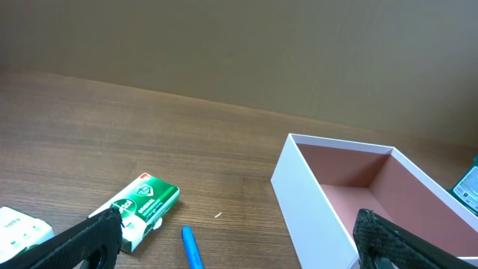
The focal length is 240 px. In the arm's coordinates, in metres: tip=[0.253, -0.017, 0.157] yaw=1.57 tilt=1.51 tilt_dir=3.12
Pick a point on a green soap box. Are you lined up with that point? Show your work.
Green soap box: at (145, 200)
Going straight down, the gripper lands: below the image
Offset right in the image ≈ -0.074 m
Offset up in the image ≈ 0.134 m
Image right, in the arm's axes = (cos(yaw), sin(yaw)) = (cos(1.57), sin(1.57)) = (0.001, 1.000)
Image up, in the arm's axes = (-sin(yaw), cos(yaw)) = (-1.000, 0.001)
Move = offset right × image right + offset up × image up = -0.074 × (0.001, 1.000) + 0.134 × (-1.000, 0.001) = (-0.134, -0.074) m
New position = tip + move = (0.253, -0.017) + (-0.134, -0.074) = (0.119, -0.091) m
Distance to move = √((-0.134)² + (-0.074)²) = 0.153 m
Lined up (within 0.02 m)? 0.153 ≥ 0.02, so no
